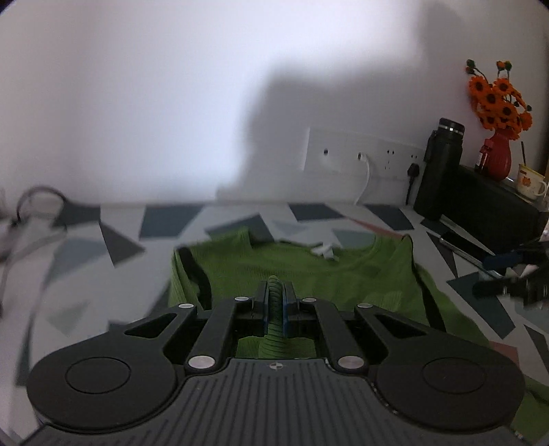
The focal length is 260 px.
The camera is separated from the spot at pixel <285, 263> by 0.32 m.
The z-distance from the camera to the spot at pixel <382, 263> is 0.34 m.
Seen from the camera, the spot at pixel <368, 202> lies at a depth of 0.58 m.
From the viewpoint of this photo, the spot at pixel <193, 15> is 0.29 m away.
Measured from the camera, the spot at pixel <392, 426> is 0.04 m away.
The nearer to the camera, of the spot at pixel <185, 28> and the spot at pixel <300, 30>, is the spot at pixel <185, 28>.
